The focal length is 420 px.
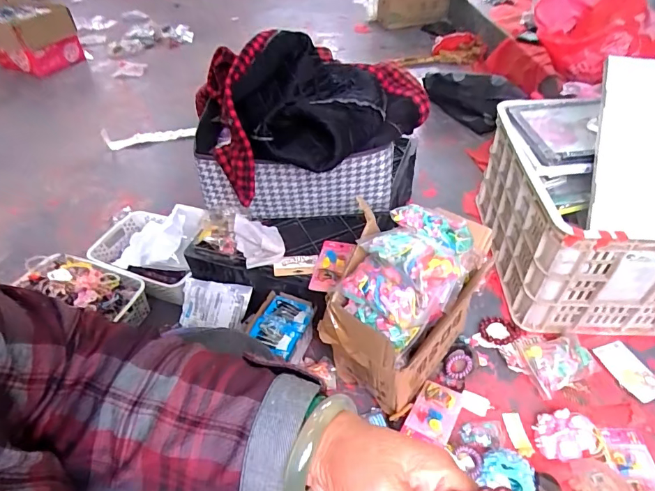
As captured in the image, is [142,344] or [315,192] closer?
[142,344]

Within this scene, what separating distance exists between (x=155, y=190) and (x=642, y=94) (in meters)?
1.585

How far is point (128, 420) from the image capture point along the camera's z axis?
270mm

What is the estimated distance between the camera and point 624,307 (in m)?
0.855

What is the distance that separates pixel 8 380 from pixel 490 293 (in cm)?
95.7

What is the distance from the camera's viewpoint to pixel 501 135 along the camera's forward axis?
1.044 metres

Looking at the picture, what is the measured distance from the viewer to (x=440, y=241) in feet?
2.289

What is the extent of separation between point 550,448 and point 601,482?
0.085 metres

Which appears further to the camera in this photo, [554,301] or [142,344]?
[554,301]

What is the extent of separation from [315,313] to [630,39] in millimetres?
1178

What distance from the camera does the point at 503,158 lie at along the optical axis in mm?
998

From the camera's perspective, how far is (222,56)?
0.910m

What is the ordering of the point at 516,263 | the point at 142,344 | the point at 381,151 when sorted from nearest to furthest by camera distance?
the point at 142,344 < the point at 381,151 < the point at 516,263

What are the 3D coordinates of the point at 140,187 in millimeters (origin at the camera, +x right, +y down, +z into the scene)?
(-767, -239, 1705)

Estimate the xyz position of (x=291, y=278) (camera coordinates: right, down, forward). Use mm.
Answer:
(-71, 66, 832)

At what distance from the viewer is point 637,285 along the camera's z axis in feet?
2.647

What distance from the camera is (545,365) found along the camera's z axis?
0.821 metres

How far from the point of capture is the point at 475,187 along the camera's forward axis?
51.04 inches

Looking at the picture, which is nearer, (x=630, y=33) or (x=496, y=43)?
(x=630, y=33)

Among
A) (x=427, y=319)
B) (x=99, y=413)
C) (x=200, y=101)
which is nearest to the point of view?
(x=99, y=413)

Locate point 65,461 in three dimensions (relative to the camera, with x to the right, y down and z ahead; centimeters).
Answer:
(-17.0, 14.0, 26.9)

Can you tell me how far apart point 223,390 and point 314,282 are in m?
0.540

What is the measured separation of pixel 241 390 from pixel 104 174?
60.04 inches
